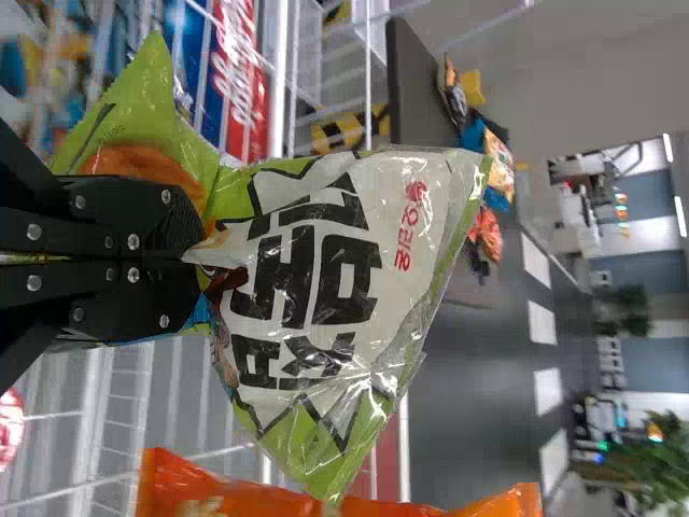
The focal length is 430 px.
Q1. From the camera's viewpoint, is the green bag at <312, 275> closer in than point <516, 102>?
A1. yes

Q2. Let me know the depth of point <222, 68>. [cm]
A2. 36.3 cm or so.

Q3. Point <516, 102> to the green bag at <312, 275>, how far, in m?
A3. That's roughly 1.751 m.

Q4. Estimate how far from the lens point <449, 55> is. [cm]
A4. 156.6 cm or so.

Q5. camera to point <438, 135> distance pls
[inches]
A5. About 48.7 in.

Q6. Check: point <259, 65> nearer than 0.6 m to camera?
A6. yes

